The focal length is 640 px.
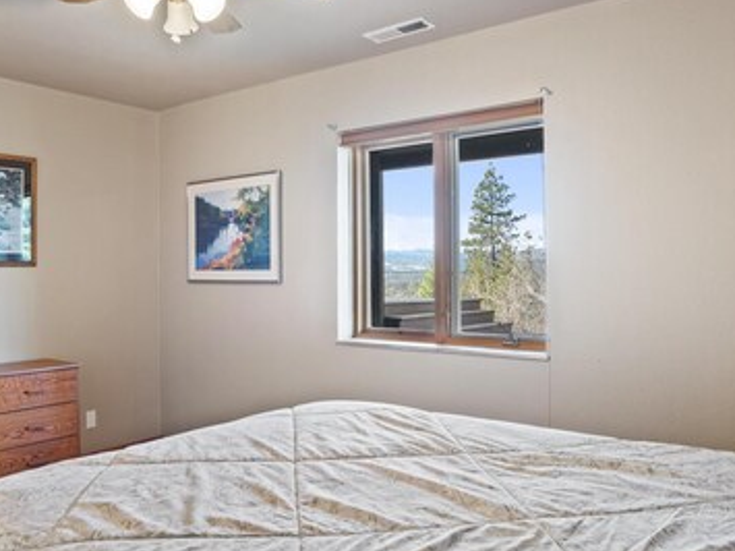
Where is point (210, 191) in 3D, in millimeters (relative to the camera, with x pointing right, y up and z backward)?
(-1081, 574, -4356)

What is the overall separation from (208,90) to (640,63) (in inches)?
104

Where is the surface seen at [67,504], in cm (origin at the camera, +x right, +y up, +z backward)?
(-70, -54, -147)

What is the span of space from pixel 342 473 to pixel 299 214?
7.88ft

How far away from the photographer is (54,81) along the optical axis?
3934 mm

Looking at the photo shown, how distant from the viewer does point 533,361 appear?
306 centimetres

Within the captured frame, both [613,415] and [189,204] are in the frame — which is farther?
[189,204]

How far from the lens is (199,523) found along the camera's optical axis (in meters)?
1.37

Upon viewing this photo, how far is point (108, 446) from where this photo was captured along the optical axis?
4400mm

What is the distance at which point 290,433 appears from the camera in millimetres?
2069

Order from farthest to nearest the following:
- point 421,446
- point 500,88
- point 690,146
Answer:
1. point 500,88
2. point 690,146
3. point 421,446

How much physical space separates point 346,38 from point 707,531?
2.74 m

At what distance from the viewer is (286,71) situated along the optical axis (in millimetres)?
3830

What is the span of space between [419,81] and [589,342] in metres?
1.62

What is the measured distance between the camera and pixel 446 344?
3.43 meters

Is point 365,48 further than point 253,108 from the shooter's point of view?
No

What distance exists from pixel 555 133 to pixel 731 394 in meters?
1.35

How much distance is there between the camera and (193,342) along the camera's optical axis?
177 inches

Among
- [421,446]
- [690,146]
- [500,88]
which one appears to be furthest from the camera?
[500,88]

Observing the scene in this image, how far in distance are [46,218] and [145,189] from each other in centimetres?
78

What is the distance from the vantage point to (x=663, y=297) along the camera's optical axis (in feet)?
8.97

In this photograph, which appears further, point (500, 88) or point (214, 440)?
point (500, 88)

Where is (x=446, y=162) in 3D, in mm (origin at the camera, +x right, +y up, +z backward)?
(423, 610, -3472)
